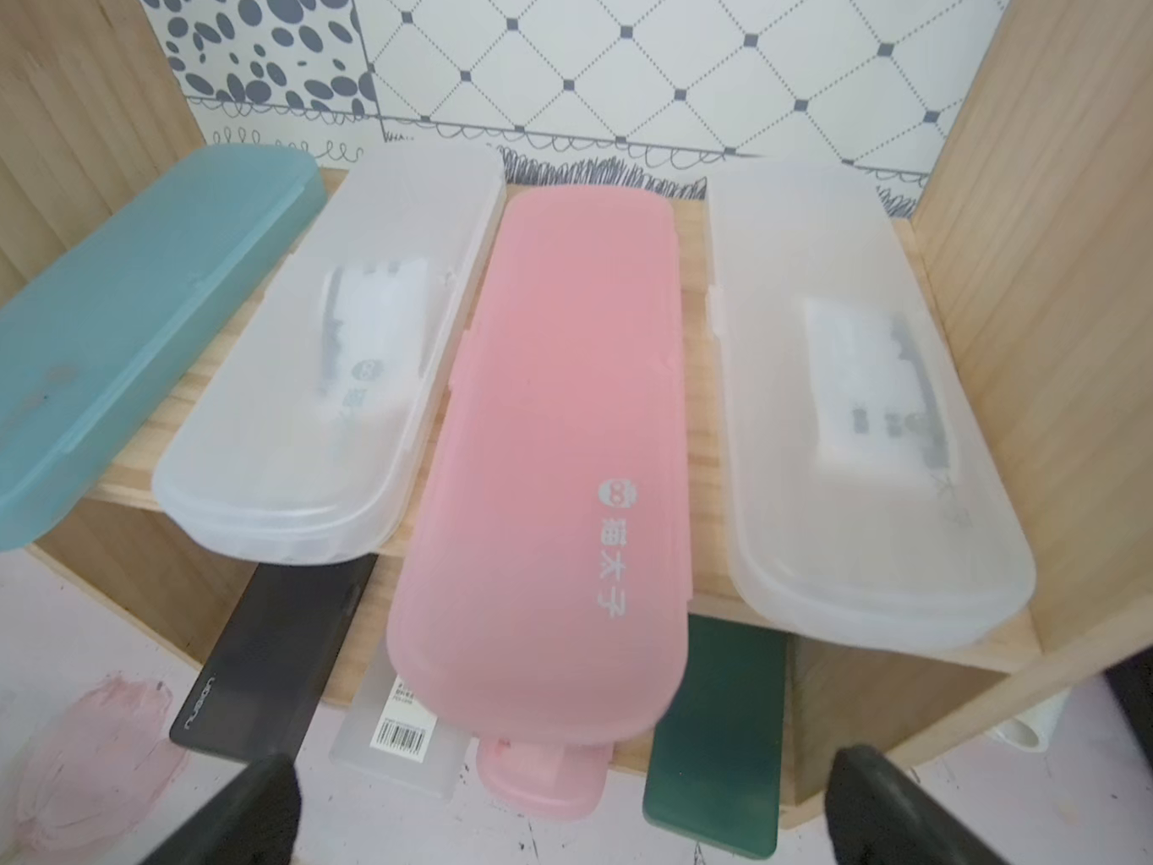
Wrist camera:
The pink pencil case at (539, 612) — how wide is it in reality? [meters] about 0.078 m
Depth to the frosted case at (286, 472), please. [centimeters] about 16.9 cm
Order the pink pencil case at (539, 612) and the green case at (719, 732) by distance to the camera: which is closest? the pink pencil case
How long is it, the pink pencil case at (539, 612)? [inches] about 12.0 in
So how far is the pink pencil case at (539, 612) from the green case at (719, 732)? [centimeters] about 22.7 cm
